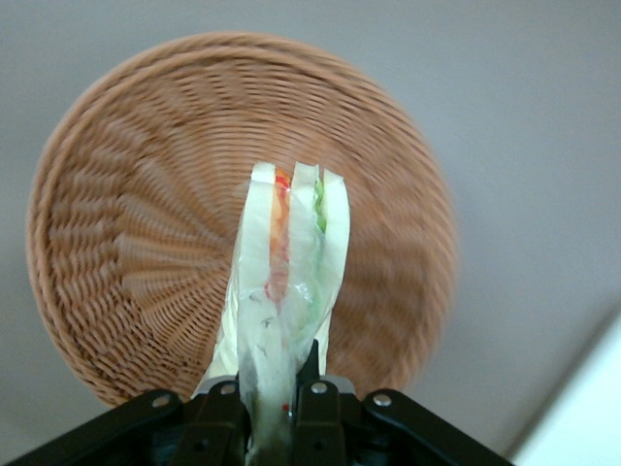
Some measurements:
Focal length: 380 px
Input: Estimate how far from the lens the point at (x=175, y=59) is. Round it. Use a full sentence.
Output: The range from the camera to the point at (x=175, y=59) is 10 in.
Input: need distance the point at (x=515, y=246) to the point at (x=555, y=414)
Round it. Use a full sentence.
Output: As the crow flies, the point at (x=515, y=246) to the point at (x=555, y=414) is 6 in.
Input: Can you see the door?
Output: no
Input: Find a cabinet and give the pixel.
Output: No cabinet in view, so I can't say.
